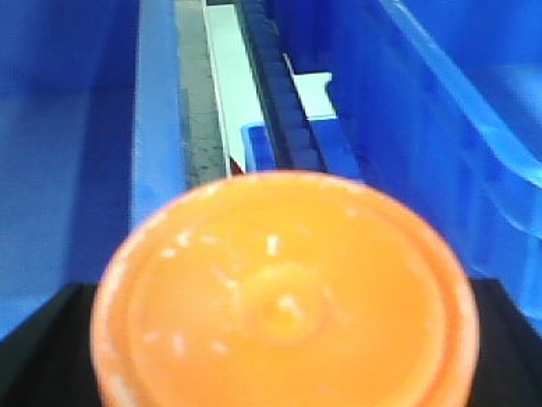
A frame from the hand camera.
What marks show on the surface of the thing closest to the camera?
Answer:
Small, shiny pale highlights
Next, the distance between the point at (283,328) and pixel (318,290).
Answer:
0.8 cm
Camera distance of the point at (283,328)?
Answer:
8.9 cm
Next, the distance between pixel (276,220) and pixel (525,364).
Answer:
3.8 cm
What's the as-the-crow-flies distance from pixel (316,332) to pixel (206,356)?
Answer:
1.4 cm
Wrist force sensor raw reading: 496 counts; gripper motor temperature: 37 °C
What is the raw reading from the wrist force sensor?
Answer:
The wrist force sensor reads 496 counts.
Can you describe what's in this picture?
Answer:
A shiny, rounded orange object is close to the camera, with dark shapes on either side of it and blue bins or trays behind it.
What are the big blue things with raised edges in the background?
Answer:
They look like plastic bins or trays.
